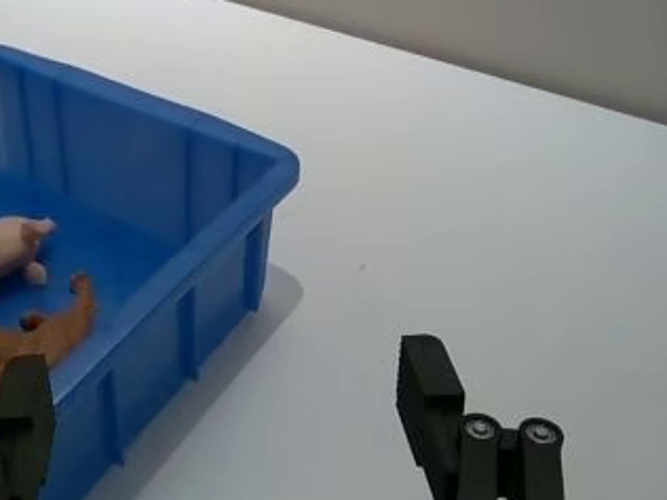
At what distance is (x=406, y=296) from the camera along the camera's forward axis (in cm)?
38.7

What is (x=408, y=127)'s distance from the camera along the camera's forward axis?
49.8 centimetres

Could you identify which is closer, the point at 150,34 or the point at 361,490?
the point at 361,490

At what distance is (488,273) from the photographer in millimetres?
406

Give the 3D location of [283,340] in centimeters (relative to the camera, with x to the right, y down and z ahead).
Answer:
(-2.2, 3.8, 35.6)

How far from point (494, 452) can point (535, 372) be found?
0.211 meters

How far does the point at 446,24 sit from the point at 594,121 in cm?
11.5

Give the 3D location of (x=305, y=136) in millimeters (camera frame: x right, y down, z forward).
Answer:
(-17, -66, 478)

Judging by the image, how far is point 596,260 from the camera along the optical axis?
422 mm

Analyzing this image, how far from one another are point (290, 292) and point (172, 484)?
11.0 cm

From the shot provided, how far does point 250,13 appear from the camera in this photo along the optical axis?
58.9 centimetres

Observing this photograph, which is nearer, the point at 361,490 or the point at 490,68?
the point at 361,490

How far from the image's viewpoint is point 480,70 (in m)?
0.571

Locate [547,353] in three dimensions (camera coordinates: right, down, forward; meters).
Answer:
(0.088, 0.042, 0.371)

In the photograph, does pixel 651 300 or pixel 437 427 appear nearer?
pixel 437 427

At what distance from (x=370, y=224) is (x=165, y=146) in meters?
0.118

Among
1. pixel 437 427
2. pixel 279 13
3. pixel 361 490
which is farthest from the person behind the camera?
pixel 279 13

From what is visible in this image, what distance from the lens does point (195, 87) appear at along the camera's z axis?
0.508m

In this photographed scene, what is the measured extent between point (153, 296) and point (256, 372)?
0.287ft

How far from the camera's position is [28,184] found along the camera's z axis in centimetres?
40.5

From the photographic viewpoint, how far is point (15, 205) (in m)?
0.393

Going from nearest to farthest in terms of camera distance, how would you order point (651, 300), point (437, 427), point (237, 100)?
point (437, 427)
point (651, 300)
point (237, 100)

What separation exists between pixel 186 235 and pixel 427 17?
27.3 cm
